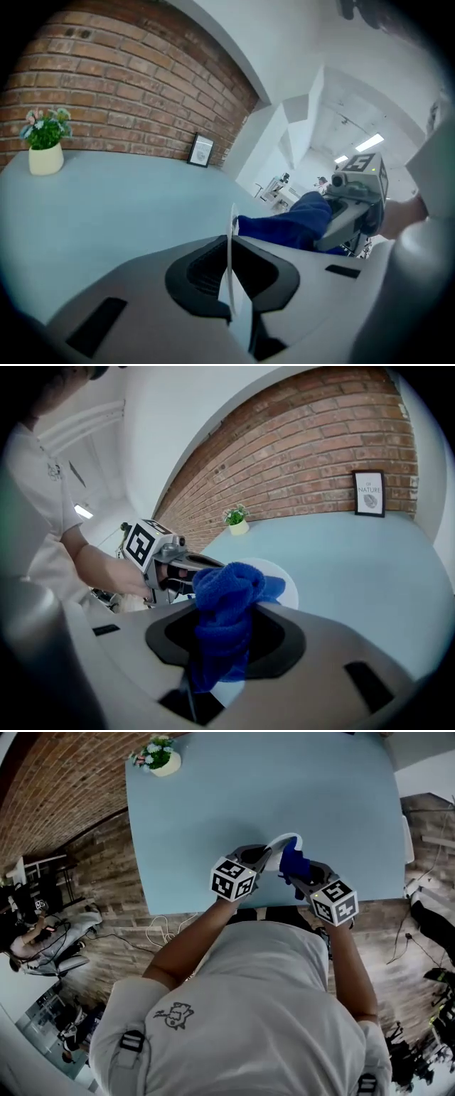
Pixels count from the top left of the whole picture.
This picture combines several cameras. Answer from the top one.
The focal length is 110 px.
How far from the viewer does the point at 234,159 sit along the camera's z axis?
89.8cm

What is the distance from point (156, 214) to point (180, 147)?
449mm

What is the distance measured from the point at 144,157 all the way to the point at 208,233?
0.476 m

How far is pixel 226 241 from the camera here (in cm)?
9.8

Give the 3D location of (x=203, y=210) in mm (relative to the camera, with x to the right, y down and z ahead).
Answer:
(-84, 98, 373)

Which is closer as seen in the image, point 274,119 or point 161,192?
point 161,192

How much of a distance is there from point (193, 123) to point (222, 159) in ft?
1.369

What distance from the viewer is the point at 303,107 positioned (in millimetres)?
671

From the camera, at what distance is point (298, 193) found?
2.733 meters

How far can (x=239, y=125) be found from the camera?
2.641ft

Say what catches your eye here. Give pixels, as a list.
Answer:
- plate (229, 273)

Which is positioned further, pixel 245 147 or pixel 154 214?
pixel 245 147

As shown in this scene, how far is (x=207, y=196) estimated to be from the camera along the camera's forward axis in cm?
46.0

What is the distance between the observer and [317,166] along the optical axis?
12.678ft

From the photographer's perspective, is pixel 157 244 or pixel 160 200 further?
pixel 160 200

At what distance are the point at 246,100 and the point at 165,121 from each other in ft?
1.975

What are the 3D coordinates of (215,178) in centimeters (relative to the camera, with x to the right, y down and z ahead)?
(-7.6, -3.0, 66.8)

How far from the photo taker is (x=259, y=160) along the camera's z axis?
969mm
